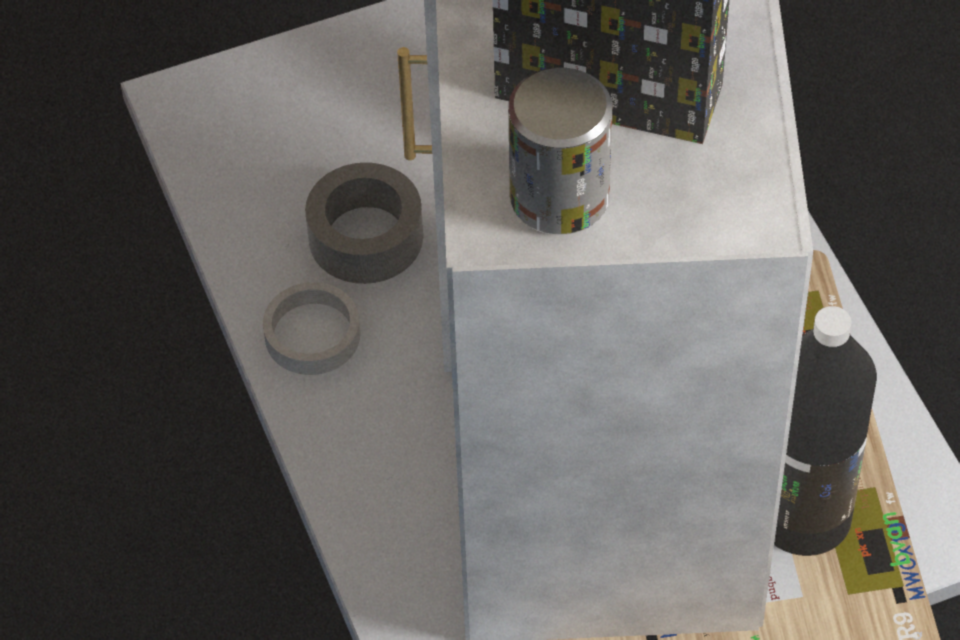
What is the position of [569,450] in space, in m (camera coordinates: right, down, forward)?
(0.072, 0.105, 2.183)

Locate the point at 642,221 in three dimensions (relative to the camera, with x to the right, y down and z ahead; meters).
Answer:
(0.120, -0.073, 2.002)

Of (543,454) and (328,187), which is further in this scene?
(328,187)

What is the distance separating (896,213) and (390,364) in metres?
1.13

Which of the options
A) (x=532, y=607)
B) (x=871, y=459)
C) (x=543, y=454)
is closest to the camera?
(x=543, y=454)

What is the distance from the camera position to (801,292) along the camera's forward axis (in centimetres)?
201.7

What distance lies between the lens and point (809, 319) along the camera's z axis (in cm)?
263.7

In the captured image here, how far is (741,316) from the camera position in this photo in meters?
2.04

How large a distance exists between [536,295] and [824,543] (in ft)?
1.91

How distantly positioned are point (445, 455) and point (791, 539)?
336 mm

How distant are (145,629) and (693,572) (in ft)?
3.43

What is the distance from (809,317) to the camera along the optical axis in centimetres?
263.9

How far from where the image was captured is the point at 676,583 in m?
2.37

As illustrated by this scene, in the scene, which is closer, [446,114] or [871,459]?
[446,114]

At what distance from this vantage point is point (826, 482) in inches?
93.76

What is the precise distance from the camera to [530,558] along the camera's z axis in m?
2.32

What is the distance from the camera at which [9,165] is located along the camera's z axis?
11.872 ft
